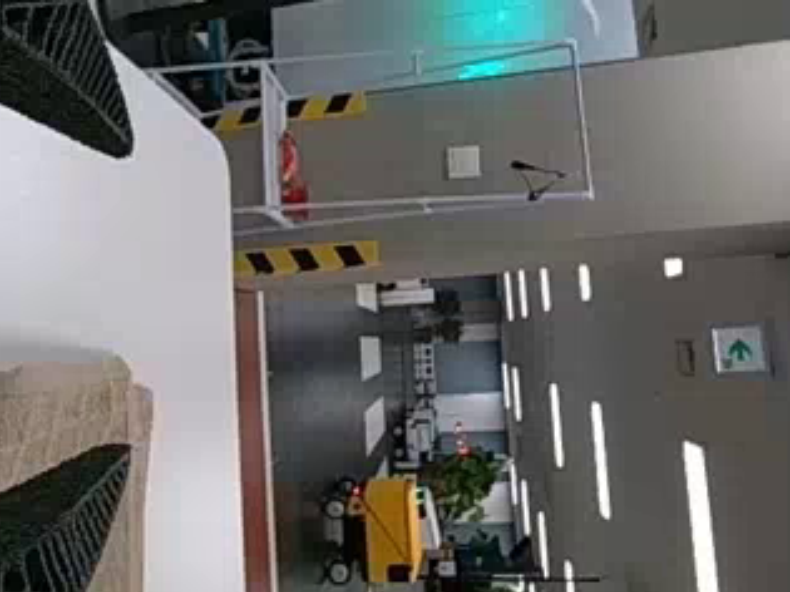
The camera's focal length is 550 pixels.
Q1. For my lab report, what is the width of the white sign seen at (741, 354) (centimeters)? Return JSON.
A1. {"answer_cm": 25.2}

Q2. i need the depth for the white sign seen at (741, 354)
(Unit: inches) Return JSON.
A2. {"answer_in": 108.6}

